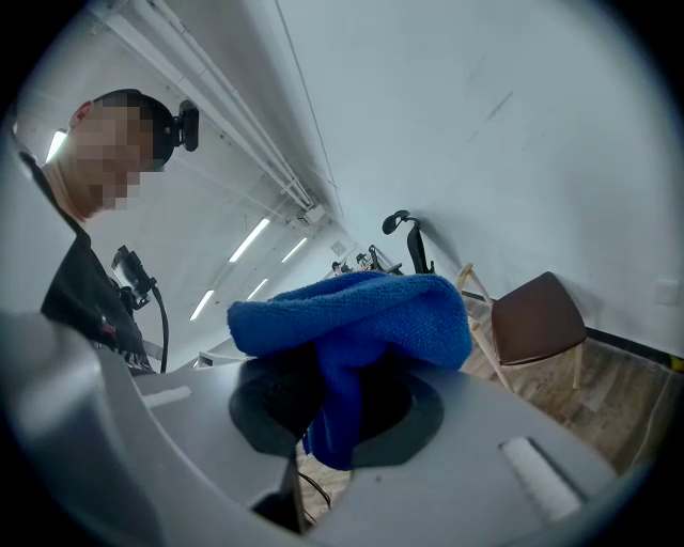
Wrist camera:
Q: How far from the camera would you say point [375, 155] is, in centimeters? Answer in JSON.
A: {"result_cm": 98.6}
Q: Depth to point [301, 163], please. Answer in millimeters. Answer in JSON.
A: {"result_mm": 2920}
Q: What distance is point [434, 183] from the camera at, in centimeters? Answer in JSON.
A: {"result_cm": 76.5}
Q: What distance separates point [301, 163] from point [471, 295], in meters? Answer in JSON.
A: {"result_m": 3.578}
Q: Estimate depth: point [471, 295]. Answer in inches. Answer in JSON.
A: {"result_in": 51.0}
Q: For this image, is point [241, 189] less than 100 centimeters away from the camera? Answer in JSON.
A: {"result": false}
